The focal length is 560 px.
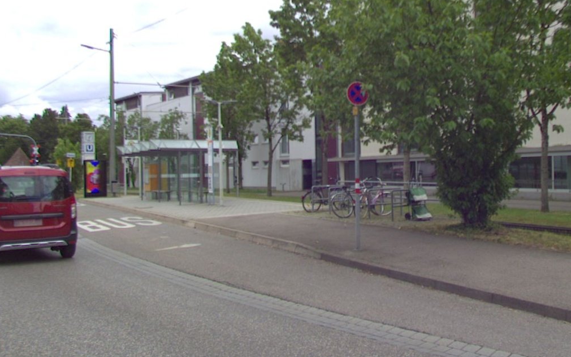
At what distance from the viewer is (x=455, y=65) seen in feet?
28.7

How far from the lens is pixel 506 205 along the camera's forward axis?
11.3 m

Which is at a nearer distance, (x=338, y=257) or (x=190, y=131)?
(x=338, y=257)

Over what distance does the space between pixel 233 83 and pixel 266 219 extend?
24.3 meters

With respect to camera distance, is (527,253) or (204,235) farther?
(204,235)

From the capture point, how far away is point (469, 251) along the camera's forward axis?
9.35 metres

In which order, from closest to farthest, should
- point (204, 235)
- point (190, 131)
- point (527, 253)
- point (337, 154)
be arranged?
point (527, 253) → point (204, 235) → point (337, 154) → point (190, 131)

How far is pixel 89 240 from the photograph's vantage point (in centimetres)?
1040

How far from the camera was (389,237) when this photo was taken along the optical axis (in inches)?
446

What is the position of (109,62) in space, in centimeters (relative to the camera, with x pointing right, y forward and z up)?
(-1080, 3589, 698)

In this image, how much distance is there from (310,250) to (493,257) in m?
3.33

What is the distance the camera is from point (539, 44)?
9.33m

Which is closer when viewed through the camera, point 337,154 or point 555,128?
point 555,128

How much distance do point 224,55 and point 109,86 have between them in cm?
775

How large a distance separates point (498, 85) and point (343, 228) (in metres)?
4.66

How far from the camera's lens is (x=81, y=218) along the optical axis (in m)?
10.5

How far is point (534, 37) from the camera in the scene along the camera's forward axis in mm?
9288

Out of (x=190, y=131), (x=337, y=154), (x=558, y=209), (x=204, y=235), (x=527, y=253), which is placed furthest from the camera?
(x=190, y=131)

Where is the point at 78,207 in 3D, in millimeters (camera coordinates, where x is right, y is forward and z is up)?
(-3669, 10409, -508)

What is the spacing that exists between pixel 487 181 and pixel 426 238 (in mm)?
1776

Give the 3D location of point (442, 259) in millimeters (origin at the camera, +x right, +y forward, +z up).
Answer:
(2453, 8593, -1227)

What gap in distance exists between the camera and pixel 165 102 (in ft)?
211

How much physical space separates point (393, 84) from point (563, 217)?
8.66m
